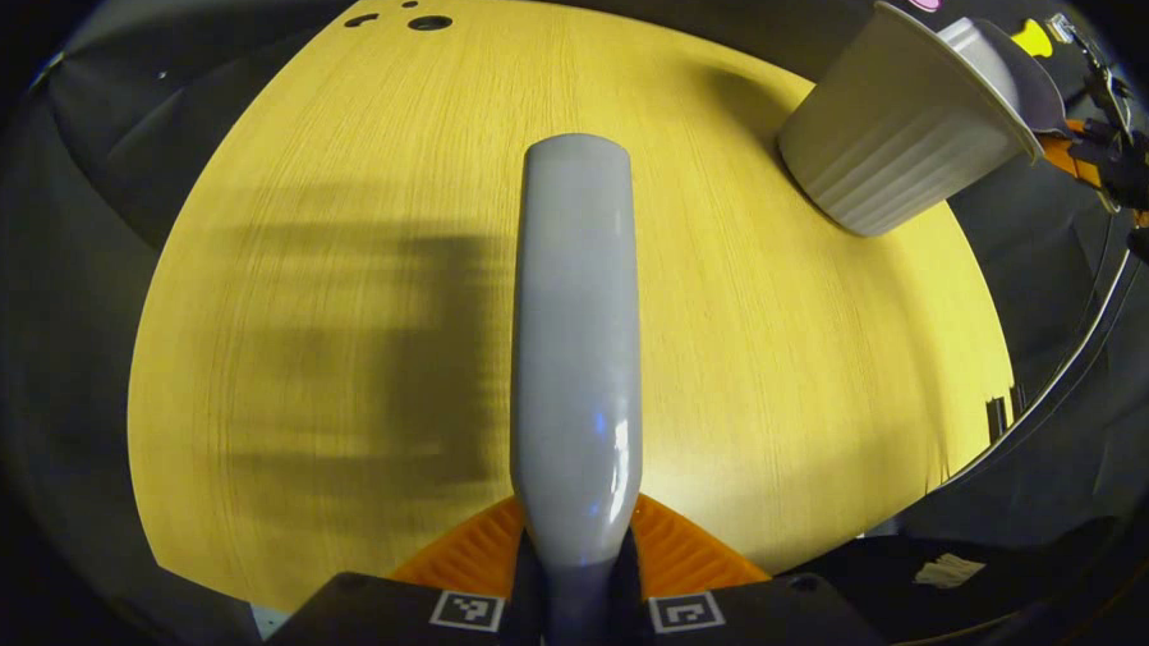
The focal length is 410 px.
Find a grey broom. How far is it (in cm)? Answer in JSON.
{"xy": [577, 352], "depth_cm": 10.2}
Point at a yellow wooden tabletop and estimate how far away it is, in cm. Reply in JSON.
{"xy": [785, 390], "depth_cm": 23.2}
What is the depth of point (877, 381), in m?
0.261
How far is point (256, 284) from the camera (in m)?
0.169
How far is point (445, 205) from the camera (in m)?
0.217
